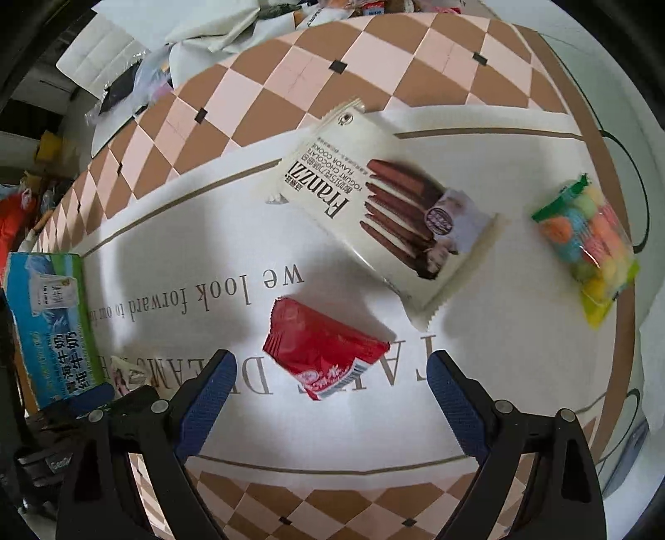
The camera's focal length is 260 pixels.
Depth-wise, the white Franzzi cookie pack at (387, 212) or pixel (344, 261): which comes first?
the white Franzzi cookie pack at (387, 212)
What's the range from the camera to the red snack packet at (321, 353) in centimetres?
11.1 cm
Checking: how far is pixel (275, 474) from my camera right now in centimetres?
16.0 cm
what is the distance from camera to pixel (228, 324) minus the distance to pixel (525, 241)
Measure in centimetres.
3.7 cm
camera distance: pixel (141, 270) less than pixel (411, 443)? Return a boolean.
false
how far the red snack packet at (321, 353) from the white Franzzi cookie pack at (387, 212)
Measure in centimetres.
6.9 cm
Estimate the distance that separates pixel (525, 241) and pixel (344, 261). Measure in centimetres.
11.3 cm
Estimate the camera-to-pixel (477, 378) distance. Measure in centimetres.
13.0 cm
